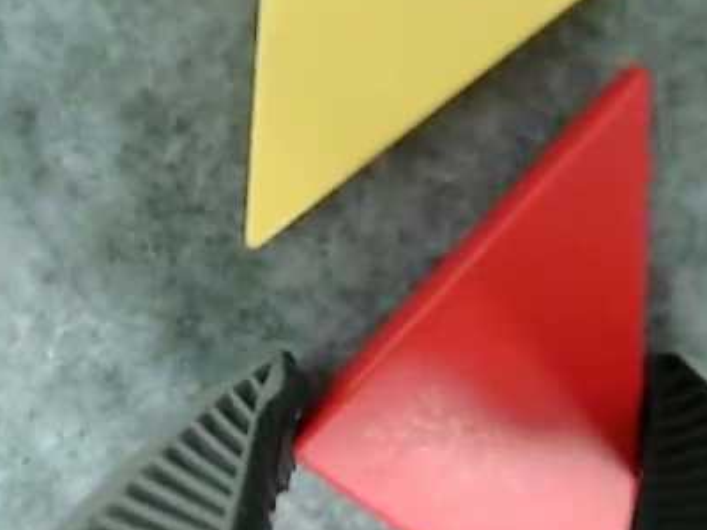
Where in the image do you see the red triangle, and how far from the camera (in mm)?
[518, 428], 114 mm

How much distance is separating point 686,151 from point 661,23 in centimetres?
1.9

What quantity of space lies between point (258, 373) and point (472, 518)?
3.9 cm

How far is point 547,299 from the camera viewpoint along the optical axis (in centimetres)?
10.9

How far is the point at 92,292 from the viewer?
0.13 meters

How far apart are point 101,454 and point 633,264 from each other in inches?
3.76

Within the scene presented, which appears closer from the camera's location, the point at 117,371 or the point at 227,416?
the point at 227,416

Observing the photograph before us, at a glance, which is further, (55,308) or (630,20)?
(55,308)

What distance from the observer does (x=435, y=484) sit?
0.387ft

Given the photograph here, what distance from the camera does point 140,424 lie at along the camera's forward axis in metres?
0.14

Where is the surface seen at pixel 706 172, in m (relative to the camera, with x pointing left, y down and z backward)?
(-0.053, -0.014, -0.117)

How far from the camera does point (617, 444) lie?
112mm

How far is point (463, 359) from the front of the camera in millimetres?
112

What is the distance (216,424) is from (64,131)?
51 mm

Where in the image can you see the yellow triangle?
[403, 2]

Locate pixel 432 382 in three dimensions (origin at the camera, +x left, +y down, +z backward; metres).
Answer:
(-0.011, 0.017, -0.114)

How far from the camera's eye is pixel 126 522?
9.1 cm

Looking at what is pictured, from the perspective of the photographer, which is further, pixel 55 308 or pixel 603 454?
pixel 55 308

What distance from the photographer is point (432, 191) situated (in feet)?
0.40
